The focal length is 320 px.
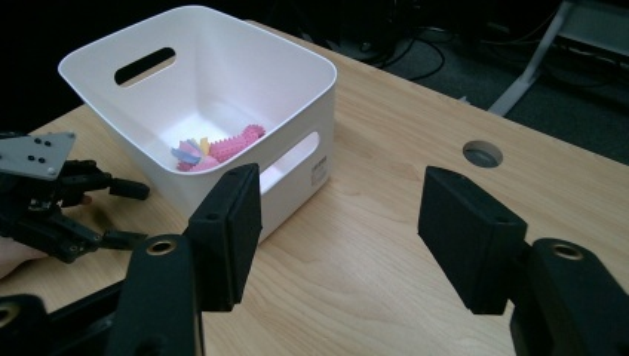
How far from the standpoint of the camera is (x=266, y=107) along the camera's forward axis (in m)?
0.433

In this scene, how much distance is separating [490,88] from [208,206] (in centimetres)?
172.4

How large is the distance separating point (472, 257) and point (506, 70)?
6.102 feet

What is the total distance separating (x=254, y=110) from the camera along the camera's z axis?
460mm

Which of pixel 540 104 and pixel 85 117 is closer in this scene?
pixel 85 117

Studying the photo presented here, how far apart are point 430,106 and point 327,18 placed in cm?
108.7

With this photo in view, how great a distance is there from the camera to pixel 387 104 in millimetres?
489

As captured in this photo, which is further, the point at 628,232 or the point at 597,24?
the point at 597,24

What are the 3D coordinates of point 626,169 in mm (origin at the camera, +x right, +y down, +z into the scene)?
(382, -10, 392)

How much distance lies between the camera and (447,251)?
8.5 cm

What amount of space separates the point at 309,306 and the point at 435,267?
0.133 metres

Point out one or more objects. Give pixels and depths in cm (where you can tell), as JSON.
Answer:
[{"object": "white bin", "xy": [201, 17], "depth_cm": 40.2}, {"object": "pink toy", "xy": [239, 141]}]

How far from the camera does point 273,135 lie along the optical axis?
0.250 m

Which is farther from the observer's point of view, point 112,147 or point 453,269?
point 112,147

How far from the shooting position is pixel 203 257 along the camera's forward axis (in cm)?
7.0

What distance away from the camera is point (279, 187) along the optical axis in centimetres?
30.2

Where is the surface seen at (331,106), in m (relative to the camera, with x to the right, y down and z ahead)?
(0.016, -0.066, 0.295)

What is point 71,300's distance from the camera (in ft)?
1.058
